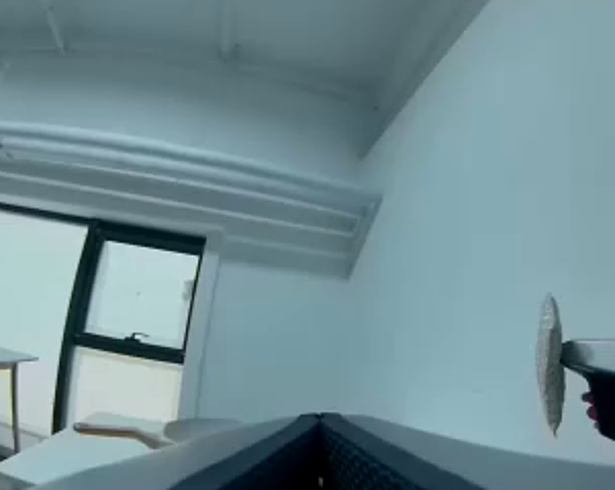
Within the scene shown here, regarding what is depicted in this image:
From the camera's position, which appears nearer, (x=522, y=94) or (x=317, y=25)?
(x=522, y=94)

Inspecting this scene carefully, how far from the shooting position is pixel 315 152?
89.94 inches

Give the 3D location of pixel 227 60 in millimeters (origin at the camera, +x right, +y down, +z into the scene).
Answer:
(-650, -1519, 2303)

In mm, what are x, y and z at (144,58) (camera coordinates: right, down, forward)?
(-1331, -1543, 2170)

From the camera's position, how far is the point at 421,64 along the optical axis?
1.799m

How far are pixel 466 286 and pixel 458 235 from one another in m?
0.208

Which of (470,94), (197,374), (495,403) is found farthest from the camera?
(197,374)

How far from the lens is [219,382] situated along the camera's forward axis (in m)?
1.800

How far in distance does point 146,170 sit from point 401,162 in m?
1.530

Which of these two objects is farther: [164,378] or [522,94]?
[164,378]

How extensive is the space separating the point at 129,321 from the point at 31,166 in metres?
1.366

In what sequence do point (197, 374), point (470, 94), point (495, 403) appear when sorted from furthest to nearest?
1. point (197, 374)
2. point (470, 94)
3. point (495, 403)

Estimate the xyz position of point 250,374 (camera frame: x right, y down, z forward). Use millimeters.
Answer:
(-370, 830, 1858)

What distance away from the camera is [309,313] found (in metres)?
2.059

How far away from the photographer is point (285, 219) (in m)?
2.203

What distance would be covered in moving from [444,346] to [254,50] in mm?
2532

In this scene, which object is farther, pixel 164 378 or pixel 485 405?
pixel 164 378

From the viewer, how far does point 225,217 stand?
2.110m

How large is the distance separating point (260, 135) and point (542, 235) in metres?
1.940

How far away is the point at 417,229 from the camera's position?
1.400m

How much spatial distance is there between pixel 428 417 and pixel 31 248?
9.338 ft

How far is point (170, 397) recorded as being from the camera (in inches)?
75.88

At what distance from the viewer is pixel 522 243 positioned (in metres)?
0.799
